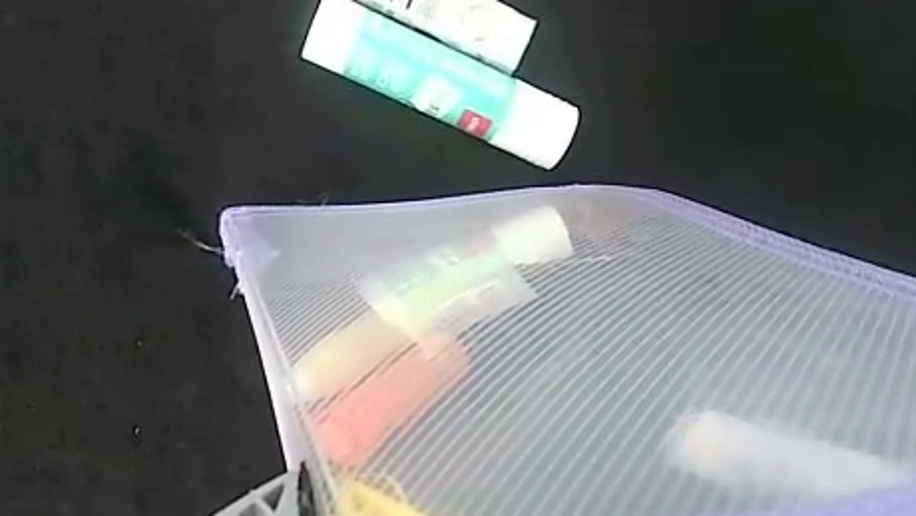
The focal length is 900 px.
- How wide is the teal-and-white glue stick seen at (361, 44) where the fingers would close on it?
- 22 millimetres
